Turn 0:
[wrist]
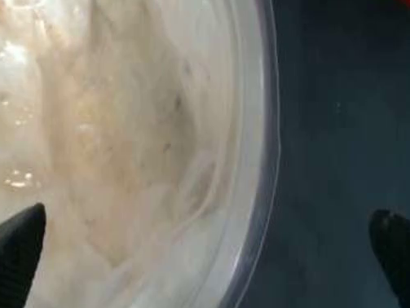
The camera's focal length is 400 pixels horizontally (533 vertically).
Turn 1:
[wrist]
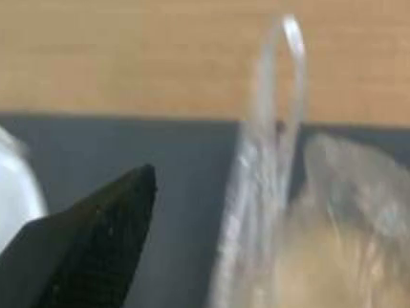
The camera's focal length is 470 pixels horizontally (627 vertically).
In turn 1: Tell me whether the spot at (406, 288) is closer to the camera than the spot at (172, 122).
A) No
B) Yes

B

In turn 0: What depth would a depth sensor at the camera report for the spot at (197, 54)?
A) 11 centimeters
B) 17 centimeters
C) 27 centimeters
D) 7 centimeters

B

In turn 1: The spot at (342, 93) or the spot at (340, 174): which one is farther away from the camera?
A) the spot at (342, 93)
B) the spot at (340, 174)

A

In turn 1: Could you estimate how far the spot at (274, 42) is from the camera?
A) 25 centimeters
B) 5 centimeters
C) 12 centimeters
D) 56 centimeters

A

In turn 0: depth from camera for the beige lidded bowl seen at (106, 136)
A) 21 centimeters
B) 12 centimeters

A

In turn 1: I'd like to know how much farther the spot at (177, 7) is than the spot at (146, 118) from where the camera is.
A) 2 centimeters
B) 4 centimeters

B

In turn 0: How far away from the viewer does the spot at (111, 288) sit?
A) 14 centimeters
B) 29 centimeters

A

